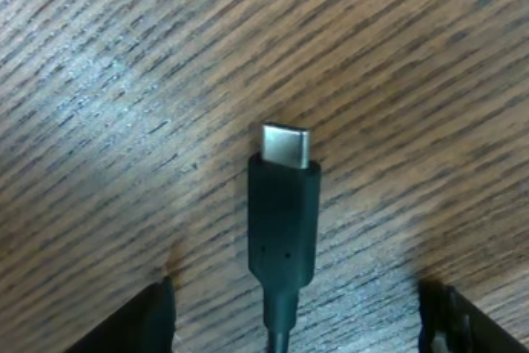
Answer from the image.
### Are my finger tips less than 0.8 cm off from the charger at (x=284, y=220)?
no

